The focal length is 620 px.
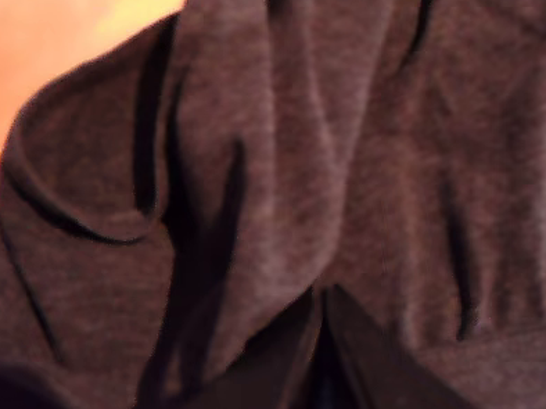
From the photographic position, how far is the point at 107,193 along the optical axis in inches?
5.05

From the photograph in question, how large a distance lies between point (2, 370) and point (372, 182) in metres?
0.084

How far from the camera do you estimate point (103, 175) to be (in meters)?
0.129

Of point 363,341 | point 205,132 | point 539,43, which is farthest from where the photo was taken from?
point 539,43

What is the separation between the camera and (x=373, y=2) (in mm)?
152

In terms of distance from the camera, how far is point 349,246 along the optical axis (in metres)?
0.140

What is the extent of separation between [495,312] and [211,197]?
72 mm

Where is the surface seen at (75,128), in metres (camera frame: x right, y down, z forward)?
(-0.040, -0.016, 0.130)

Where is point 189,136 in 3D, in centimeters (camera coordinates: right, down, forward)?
(-1.7, -1.4, 13.0)

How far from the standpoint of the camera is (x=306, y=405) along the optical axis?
10.9 centimetres

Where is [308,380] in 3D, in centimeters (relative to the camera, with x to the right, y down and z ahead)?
(0.6, 3.0, 10.9)

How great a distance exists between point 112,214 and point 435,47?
91 mm

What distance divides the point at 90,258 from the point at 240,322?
0.106ft

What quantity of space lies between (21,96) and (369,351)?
89mm

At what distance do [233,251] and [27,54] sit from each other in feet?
0.208

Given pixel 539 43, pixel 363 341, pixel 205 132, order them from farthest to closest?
1. pixel 539 43
2. pixel 205 132
3. pixel 363 341

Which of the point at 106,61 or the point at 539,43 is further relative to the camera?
the point at 539,43

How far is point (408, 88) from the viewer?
15.5 centimetres

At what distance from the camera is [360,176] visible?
5.68 inches

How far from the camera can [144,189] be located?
0.129 metres

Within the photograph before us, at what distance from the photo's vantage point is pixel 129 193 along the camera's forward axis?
129mm

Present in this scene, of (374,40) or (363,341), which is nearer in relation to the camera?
(363,341)

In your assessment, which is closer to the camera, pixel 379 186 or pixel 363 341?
pixel 363 341
